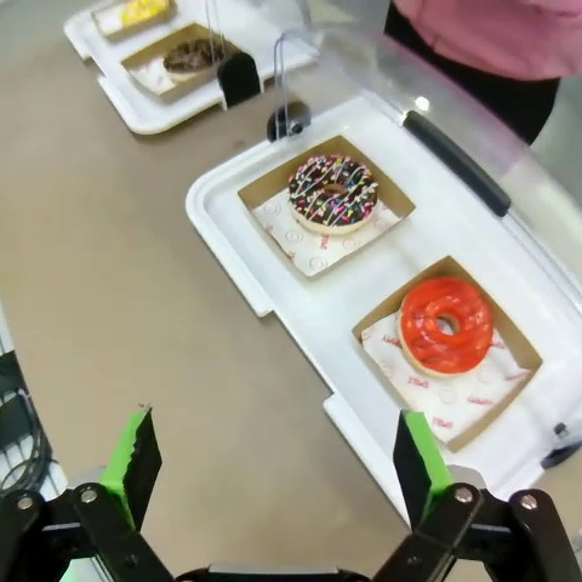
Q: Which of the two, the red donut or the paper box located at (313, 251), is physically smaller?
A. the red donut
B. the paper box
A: A
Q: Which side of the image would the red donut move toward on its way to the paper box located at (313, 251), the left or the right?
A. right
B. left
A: B
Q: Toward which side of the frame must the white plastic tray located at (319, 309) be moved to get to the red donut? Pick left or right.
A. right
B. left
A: A
